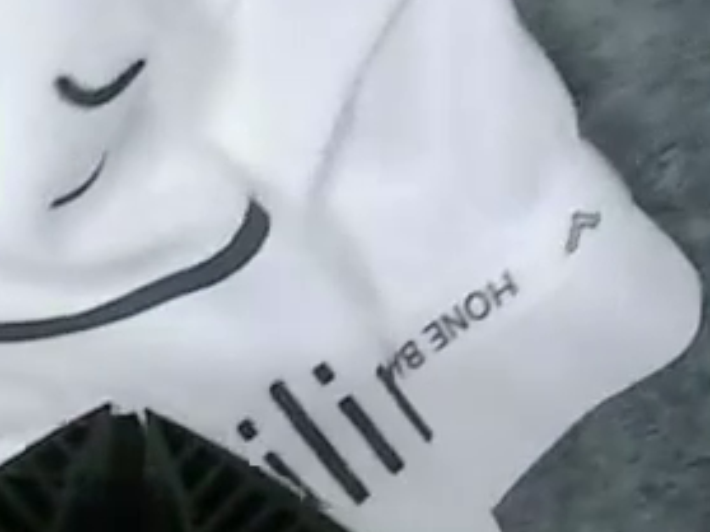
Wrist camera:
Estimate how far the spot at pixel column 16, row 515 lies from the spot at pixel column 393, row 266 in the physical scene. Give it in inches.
Estimated: 2.2 in.
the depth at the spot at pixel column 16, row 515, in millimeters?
The depth is 104 mm.
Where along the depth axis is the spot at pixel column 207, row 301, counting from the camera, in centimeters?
Looks like 13.4 cm.
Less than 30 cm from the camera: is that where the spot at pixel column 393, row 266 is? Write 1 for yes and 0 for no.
1
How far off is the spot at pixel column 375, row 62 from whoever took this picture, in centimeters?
It's roughly 13.9 cm from the lens.
